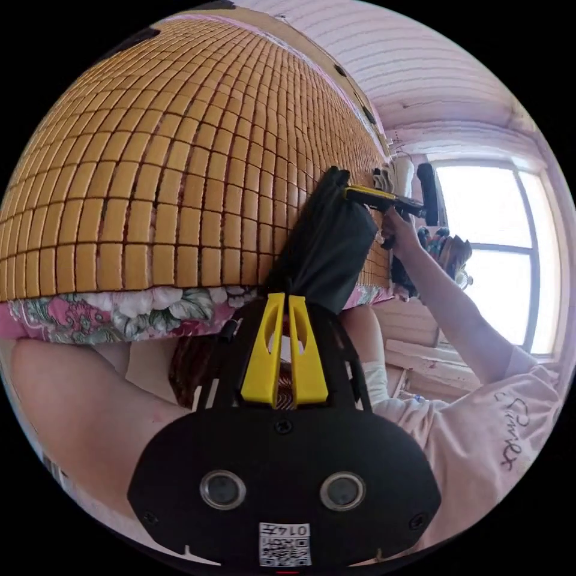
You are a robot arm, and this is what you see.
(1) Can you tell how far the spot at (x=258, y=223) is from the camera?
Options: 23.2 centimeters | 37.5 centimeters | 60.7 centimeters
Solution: 23.2 centimeters
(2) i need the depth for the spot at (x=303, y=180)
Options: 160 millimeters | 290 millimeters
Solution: 290 millimeters
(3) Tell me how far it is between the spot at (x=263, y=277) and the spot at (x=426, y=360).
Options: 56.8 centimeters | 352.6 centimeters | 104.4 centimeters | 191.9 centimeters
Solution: 191.9 centimeters
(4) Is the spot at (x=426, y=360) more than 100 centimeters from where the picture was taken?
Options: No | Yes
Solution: Yes
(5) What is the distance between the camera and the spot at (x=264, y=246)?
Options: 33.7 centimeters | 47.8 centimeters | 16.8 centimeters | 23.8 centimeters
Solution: 23.8 centimeters
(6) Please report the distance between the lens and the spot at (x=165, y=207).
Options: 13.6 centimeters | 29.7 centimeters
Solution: 13.6 centimeters
